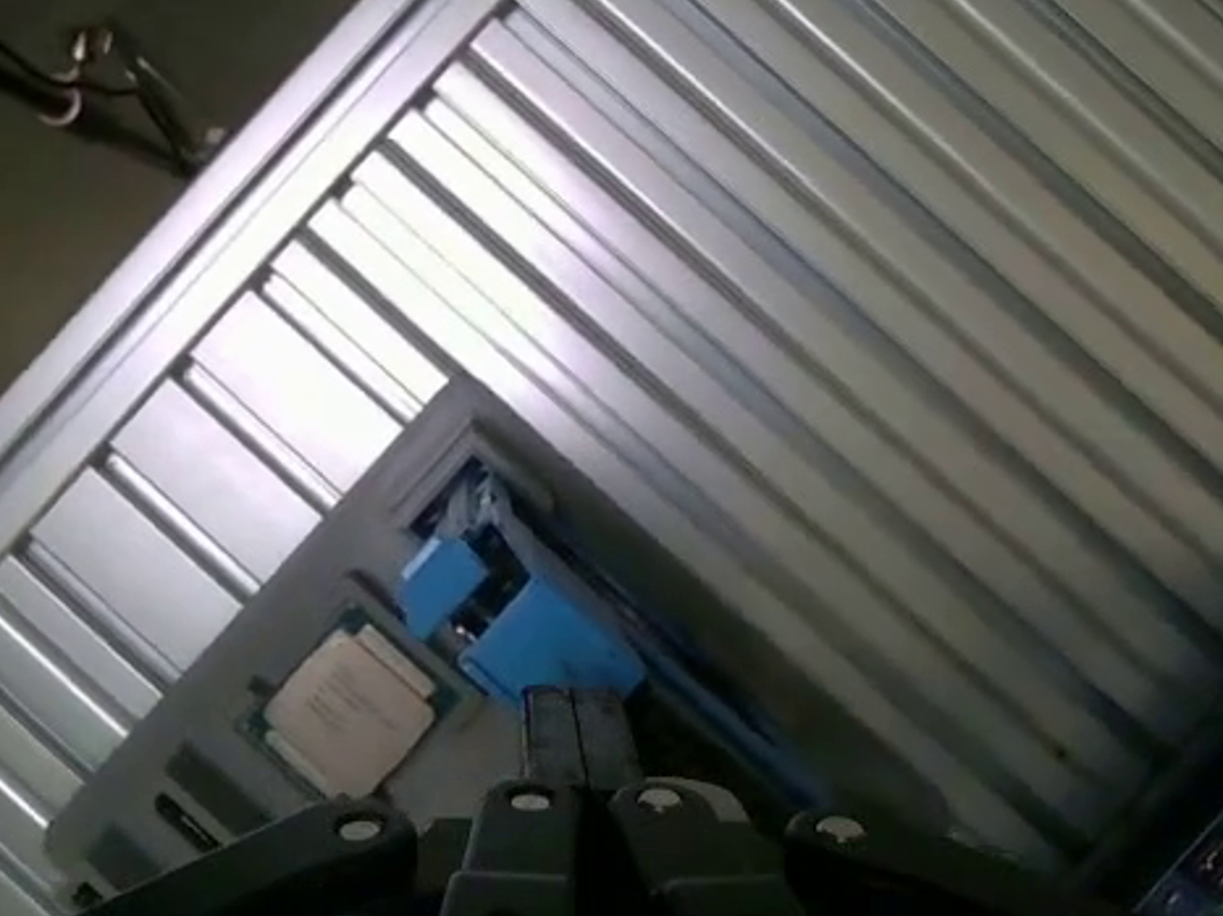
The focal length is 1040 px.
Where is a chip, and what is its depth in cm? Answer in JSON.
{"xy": [339, 707], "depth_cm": 31.2}
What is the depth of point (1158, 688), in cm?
33.0
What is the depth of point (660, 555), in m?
0.333
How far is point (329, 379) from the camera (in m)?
0.338
